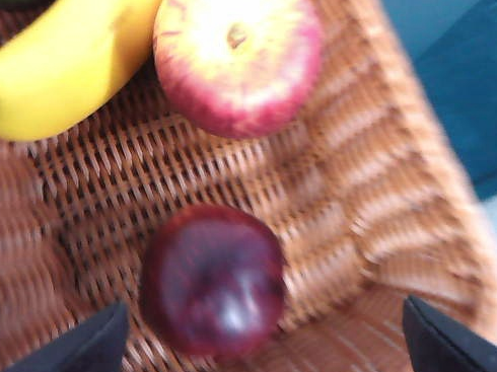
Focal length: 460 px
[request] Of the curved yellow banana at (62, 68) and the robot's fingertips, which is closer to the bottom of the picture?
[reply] the robot's fingertips
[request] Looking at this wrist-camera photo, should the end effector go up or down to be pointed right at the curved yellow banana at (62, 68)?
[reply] up
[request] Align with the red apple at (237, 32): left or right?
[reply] left
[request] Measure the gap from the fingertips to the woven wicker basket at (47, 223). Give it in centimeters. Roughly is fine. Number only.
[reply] 13
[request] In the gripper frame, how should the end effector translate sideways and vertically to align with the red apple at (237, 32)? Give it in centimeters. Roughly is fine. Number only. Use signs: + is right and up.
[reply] -1, 7
